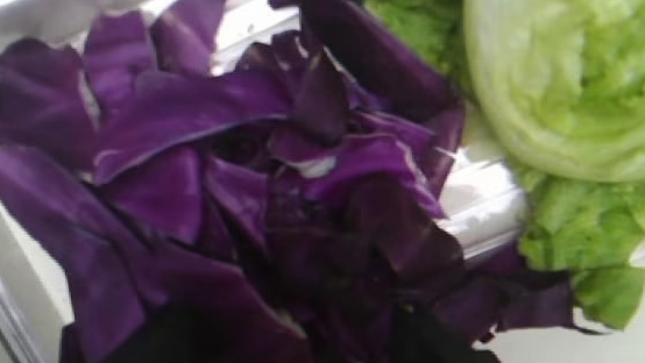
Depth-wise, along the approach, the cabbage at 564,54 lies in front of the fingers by 0.02 m.
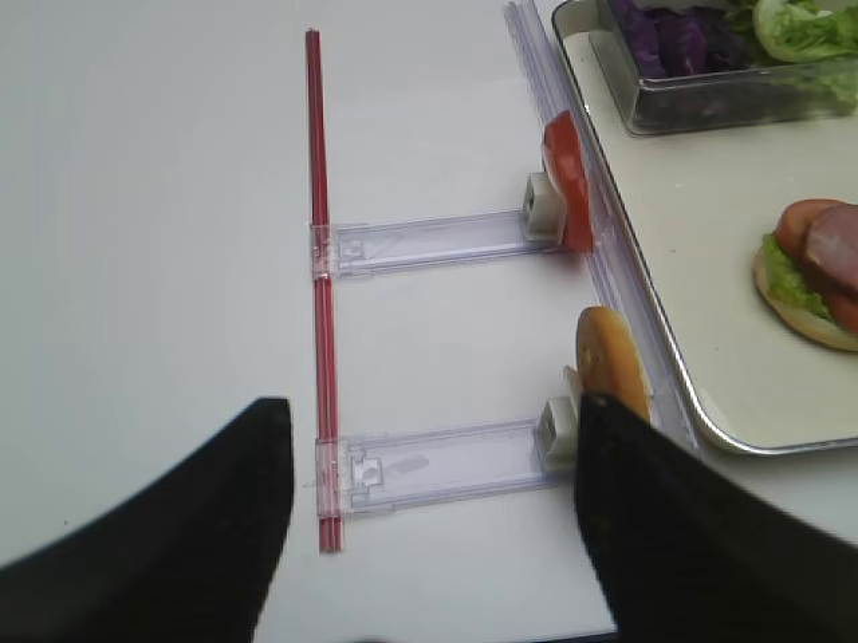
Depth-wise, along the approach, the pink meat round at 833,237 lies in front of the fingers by 0.24 m.
